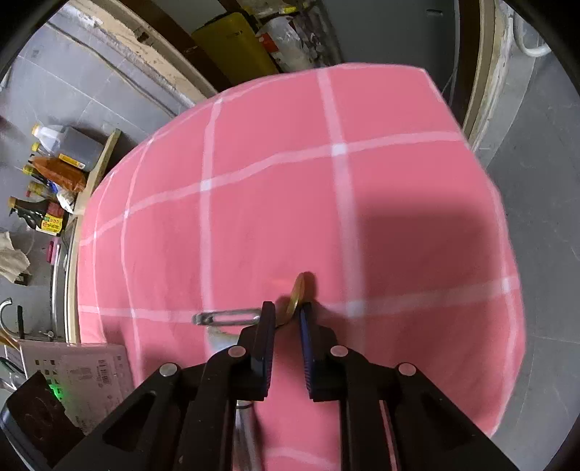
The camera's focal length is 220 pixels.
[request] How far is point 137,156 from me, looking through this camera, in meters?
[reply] 0.225 m.
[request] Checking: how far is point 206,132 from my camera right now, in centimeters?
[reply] 18.6 cm.
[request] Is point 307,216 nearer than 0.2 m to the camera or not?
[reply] Yes.
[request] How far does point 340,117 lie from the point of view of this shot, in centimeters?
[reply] 14.6 cm.
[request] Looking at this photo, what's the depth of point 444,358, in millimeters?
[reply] 93 mm.
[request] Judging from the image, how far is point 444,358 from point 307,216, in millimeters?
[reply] 123 mm.
